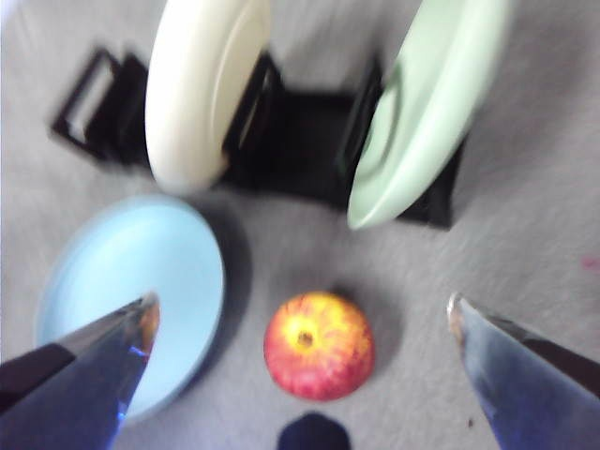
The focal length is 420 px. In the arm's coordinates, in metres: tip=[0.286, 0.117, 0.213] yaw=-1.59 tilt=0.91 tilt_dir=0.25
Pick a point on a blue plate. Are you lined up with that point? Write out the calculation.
Blue plate: pixel (148, 244)
Going straight down, the gripper lands at: (396, 387)
Error right in the image ≈ -0.231 m
Error up in the image ≈ 0.140 m
Image right, in the arm's axes = (cos(yaw), sin(yaw)) = (cos(-1.59), sin(-1.59)) = (-0.019, -1.000)
Image up, in the arm's axes = (-sin(yaw), cos(yaw)) = (1.000, -0.019)
Move = error right * image right + error up * image up = -0.231 * (-0.019, -1.000) + 0.140 * (1.000, -0.019) = (0.144, 0.228) m
New position = tip + move = (0.286, 0.117) + (0.144, 0.228) = (0.430, 0.345) m
Length of the move = sqrt(0.144^2 + 0.228^2) = 0.270 m
Lined up (within 0.02 m)? 0.270 >= 0.02, so no
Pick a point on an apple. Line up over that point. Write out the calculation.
Apple: pixel (320, 347)
Going straight down, the gripper lands at: (396, 387)
Error right in the image ≈ -0.036 m
Error up in the image ≈ 0.016 m
Image right, in the arm's axes = (cos(yaw), sin(yaw)) = (cos(-1.59), sin(-1.59)) = (-0.019, -1.000)
Image up, in the arm's axes = (-sin(yaw), cos(yaw)) = (1.000, -0.019)
Move = error right * image right + error up * image up = -0.036 * (-0.019, -1.000) + 0.016 * (1.000, -0.019) = (0.017, 0.036) m
New position = tip + move = (0.286, 0.117) + (0.017, 0.036) = (0.303, 0.153) m
Length of the move = sqrt(0.017^2 + 0.036^2) = 0.040 m
Lined up already (within 0.02 m)? 0.040 >= 0.02, so no
